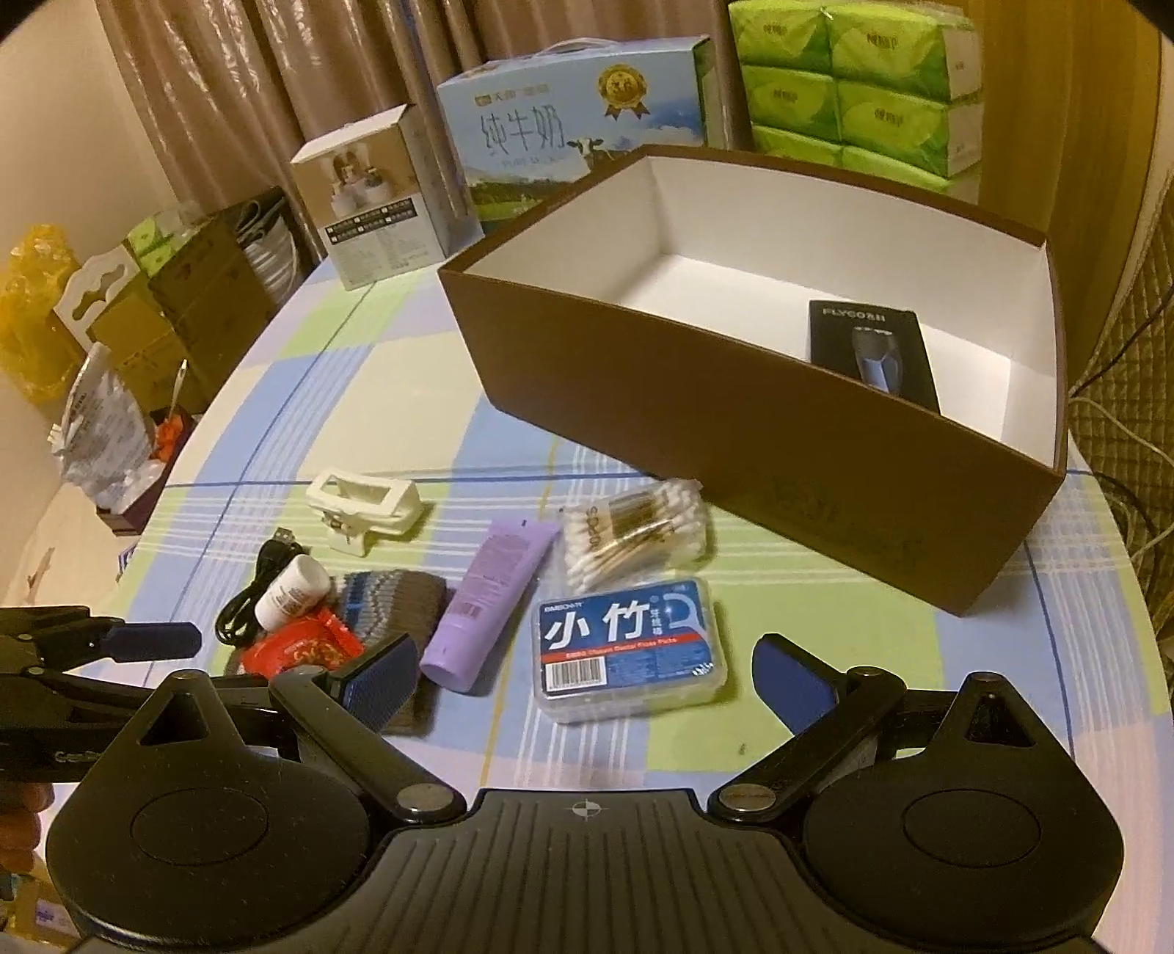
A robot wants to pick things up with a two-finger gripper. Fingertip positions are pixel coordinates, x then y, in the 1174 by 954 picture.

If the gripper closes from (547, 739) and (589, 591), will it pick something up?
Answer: Yes

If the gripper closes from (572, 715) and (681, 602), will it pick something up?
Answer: No

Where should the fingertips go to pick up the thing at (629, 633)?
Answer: [[610, 581], [649, 742]]

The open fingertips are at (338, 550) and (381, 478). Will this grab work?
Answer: Yes

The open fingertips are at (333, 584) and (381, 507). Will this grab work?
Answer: No

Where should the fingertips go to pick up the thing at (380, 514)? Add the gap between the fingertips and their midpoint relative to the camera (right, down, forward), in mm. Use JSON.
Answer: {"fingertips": [[315, 528], [429, 486]], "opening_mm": 90, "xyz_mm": [-145, 0, 351]}

